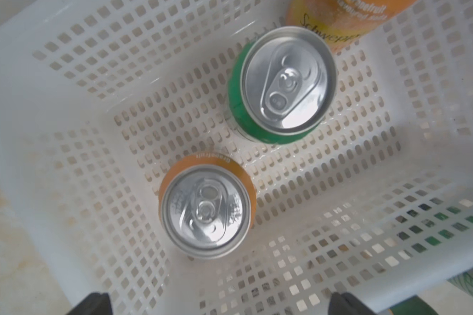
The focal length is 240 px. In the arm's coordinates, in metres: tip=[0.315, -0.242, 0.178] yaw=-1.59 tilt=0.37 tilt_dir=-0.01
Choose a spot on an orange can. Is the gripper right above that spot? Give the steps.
Orange can: pixel (208, 192)
Spot straight below the gripper: (212, 242)
Offset right in the picture ~ -0.003 m
Offset up in the picture ~ 0.029 m
Picture right, in the arm's axes = (cos(yaw), sin(yaw)) = (cos(-1.59), sin(-1.59)) = (-0.019, -1.000)
Picture up, in the arm's axes = (-sin(yaw), cos(yaw)) = (1.000, -0.019)
Move = offset right * picture right + offset up * picture up = -0.003 * (-0.019, -1.000) + 0.029 * (1.000, -0.019) = (0.029, 0.002) m
Goal = tip + move = (0.315, -0.242) + (0.029, 0.002) = (0.344, -0.240) m
Length of the move = sqrt(0.029**2 + 0.002**2) = 0.029 m
Lined up (within 0.02 m)? 0.029 >= 0.02, so no
